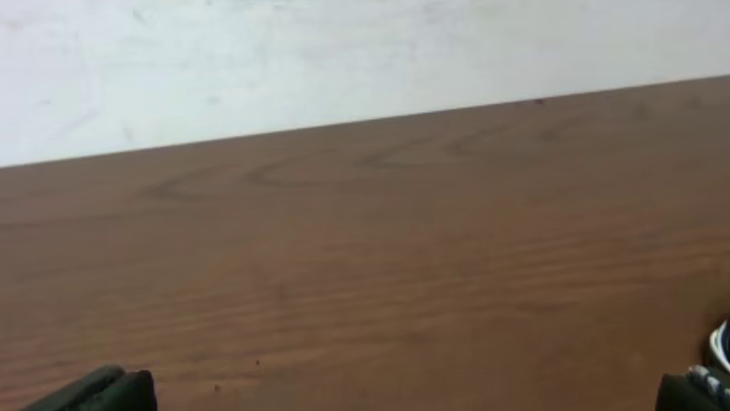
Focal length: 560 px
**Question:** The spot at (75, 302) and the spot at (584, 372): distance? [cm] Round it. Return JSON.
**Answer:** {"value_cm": 33}

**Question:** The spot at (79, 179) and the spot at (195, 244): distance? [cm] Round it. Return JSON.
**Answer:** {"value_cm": 17}

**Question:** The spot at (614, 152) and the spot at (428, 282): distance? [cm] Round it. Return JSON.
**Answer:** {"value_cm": 29}

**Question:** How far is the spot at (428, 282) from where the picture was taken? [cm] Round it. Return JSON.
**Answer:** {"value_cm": 39}

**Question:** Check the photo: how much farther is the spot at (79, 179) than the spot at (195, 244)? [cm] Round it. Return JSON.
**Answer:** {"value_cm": 10}

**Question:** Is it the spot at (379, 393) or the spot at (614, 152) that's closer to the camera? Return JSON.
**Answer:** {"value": "spot at (379, 393)"}

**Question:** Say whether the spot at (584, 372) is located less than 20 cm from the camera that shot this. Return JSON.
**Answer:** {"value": false}

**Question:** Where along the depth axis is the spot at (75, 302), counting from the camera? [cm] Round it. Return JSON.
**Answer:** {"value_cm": 39}

